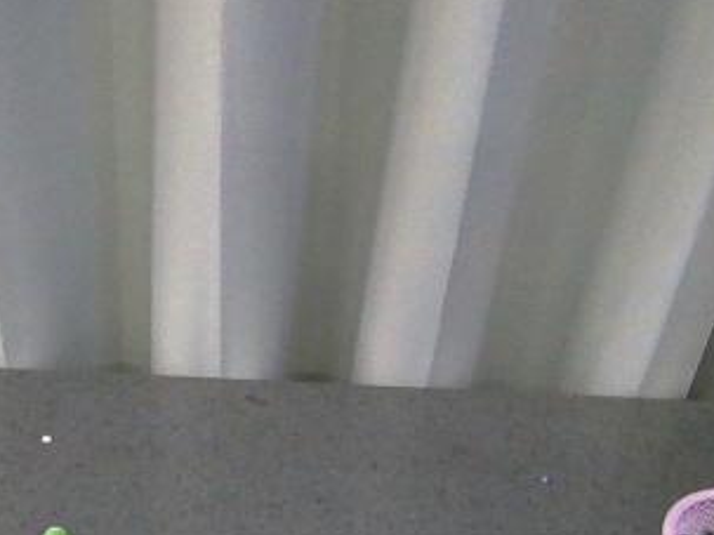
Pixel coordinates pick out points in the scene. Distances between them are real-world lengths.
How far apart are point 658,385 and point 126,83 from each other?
1.402ft

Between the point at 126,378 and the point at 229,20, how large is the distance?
0.841 ft

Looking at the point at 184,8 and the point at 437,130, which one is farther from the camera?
the point at 437,130

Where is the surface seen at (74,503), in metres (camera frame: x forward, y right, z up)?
(0.515, -0.162, -0.135)

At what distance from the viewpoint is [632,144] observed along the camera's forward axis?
0.648 metres

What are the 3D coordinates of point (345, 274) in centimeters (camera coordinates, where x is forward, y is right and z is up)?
(67.6, -1.0, -0.6)

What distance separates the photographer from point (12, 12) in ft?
1.772

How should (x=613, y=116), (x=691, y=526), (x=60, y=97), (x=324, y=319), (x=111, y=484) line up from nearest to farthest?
(x=691, y=526) → (x=111, y=484) → (x=60, y=97) → (x=613, y=116) → (x=324, y=319)

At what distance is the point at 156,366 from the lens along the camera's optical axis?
67.3 cm

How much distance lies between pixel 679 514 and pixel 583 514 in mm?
157

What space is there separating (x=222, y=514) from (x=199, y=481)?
33 mm

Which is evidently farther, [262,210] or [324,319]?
[324,319]

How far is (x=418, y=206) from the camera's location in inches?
24.21

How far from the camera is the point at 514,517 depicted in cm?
55.9

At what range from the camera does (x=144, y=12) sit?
0.572m

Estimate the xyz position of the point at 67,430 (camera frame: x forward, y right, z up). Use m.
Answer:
(0.581, -0.186, -0.104)

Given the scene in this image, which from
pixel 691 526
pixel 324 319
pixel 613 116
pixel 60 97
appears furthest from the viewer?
pixel 324 319

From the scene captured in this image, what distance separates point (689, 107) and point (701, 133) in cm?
1.7

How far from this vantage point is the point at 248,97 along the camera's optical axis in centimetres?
57.3

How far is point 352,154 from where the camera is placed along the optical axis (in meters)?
0.636

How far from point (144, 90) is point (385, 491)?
0.289 meters

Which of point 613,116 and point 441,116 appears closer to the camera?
point 441,116

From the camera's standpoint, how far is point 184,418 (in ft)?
1.996
